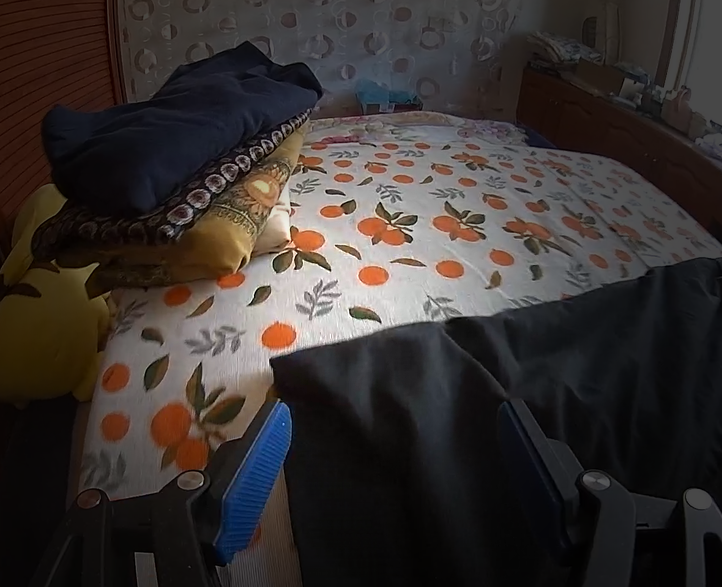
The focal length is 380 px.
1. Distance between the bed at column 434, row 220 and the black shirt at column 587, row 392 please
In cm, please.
roughly 18.4 centimetres
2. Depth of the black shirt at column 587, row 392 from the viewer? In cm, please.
roughly 15.9 centimetres
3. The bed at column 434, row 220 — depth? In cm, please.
roughly 29.9 centimetres
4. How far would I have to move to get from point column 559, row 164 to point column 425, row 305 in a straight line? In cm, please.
roughly 34.3 centimetres
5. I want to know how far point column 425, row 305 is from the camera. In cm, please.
roughly 22.6 centimetres
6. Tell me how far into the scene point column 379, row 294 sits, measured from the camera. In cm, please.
roughly 23.3 centimetres
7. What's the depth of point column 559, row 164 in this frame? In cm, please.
roughly 42.4 centimetres
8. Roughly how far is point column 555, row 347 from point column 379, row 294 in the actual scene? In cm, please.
roughly 11.0 centimetres
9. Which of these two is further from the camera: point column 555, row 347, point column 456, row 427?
point column 555, row 347
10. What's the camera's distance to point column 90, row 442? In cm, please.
roughly 14.7 centimetres
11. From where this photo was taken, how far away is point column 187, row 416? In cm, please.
roughly 16.6 centimetres
